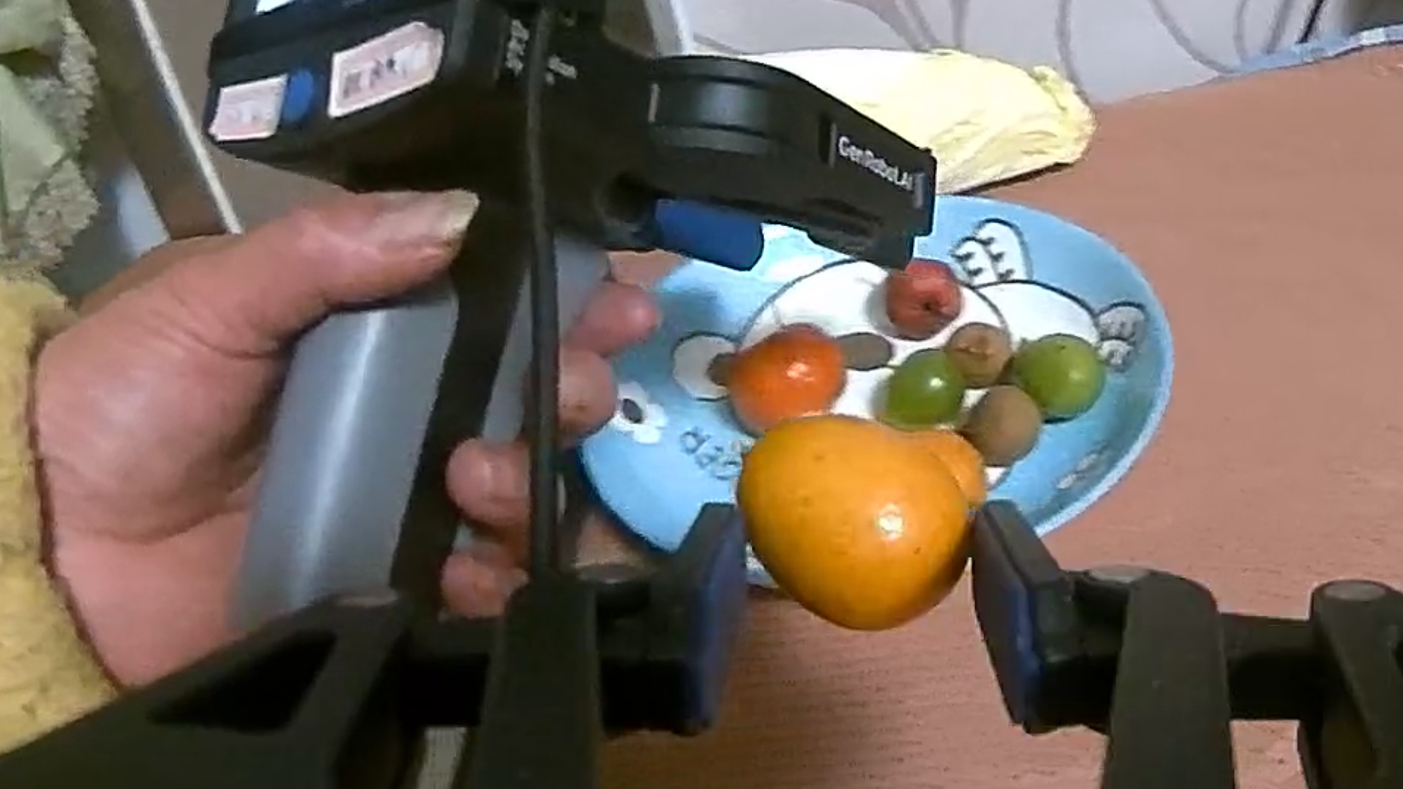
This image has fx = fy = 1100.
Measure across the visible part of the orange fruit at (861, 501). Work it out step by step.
Real size: about 2.9 cm
Endpoints: (846, 630), (871, 417)
Size in pixels = sqrt((871 - 846)^2 + (630 - 417)^2) = 214 px
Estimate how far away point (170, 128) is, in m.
0.599
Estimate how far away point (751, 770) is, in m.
0.268
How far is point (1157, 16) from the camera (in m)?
0.629
